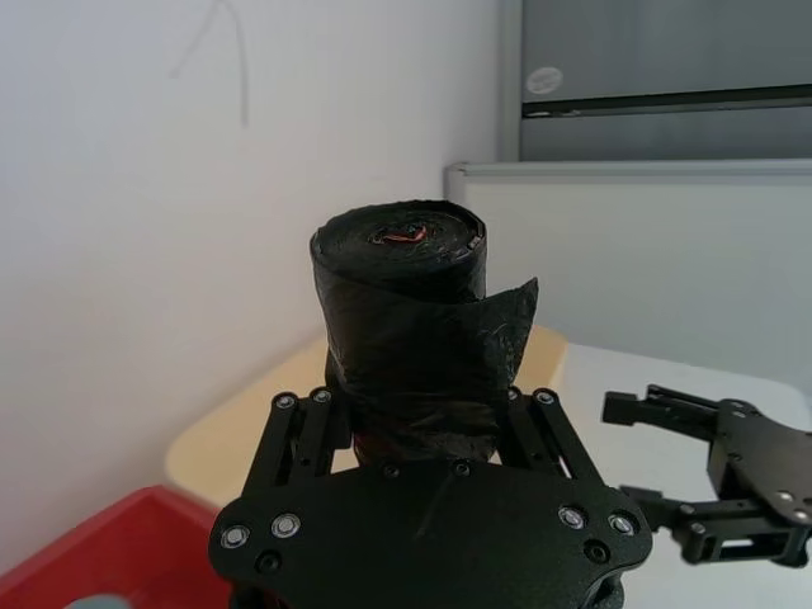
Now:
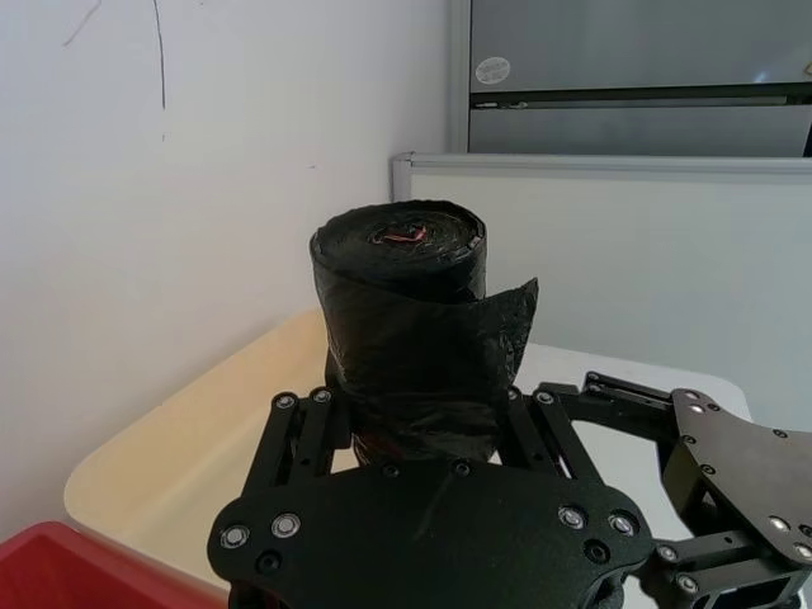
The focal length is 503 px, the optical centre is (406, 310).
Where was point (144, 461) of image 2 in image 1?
[227, 441]
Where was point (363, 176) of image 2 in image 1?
[417, 187]
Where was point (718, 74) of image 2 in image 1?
[782, 72]
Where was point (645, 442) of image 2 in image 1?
[698, 441]
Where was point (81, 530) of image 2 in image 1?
[181, 493]
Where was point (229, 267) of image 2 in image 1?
[298, 270]
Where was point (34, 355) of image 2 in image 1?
[139, 345]
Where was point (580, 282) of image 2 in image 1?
[634, 286]
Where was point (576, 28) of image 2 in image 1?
[629, 35]
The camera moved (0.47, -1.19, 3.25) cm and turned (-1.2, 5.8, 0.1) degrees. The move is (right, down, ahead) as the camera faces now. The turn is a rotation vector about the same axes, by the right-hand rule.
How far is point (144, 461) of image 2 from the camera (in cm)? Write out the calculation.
Match in image 1: (227, 441)
Lens distortion: small
Without the rotation = (227, 441) rotated by (1.2, -5.8, -0.1) degrees = (169, 435)
Parallax in y = 435 − 461 = -26 px
Pixels from centre = 435 − 310 = 125 px
Depth = (focal length × move down − pixels from centre × move ahead) / parallax = (503 × (-1.19) − 125 × 3.25) / (-26) = (-598.57 − 406.25) / (-26) = -1004.82 / (-26) = 38.6 cm
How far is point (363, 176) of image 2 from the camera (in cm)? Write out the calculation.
Match in image 1: (417, 187)
Lens distortion: small
Without the rotation = (417, 187) rotated by (1.2, -5.8, -0.1) degrees = (366, 175)
Parallax in x = 366 − 363 = 3 px, too small to triangulate
Depth by eye ≈ 79.3 cm
